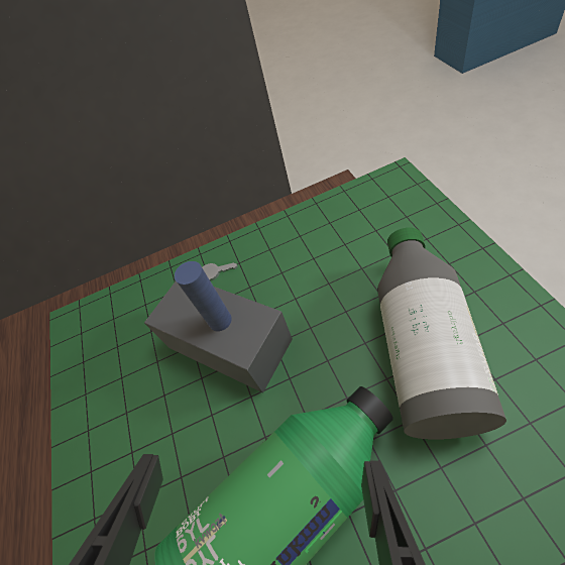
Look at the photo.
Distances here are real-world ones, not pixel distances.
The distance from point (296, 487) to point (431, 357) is 115 mm.
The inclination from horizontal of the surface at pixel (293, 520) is 31°.
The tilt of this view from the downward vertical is 37°.
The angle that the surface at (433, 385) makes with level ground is 22°.
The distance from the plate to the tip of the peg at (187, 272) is 66 mm.
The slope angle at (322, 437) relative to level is 32°.
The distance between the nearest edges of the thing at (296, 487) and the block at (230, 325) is 43 mm.
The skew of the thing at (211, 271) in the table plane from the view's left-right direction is 0°.
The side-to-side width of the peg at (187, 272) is 19 mm.
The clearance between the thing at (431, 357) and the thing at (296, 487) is 6 mm.
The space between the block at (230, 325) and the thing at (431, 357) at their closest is 77 mm.
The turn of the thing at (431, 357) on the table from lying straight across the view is 89°.
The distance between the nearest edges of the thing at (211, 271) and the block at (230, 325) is 25 mm.
